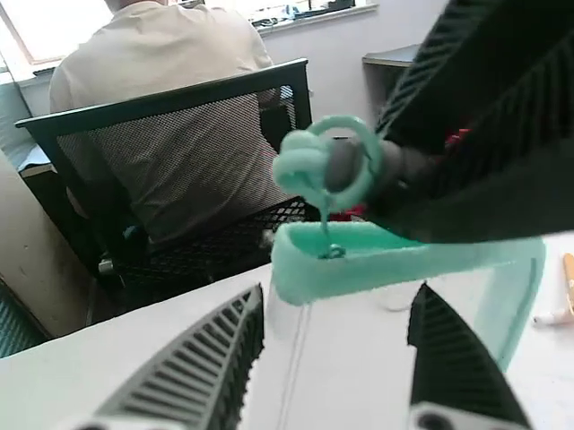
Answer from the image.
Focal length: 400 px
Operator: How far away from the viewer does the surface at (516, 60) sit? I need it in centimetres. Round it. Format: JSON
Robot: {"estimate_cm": 11}
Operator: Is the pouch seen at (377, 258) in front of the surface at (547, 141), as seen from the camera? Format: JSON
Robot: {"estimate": false}
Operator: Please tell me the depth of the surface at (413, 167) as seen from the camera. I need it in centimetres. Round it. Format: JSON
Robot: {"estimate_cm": 11}
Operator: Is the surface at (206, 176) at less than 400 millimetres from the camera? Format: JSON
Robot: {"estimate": false}
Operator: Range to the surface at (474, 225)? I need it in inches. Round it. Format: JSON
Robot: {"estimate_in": 3}
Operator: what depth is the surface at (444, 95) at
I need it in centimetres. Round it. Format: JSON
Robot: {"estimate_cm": 12}
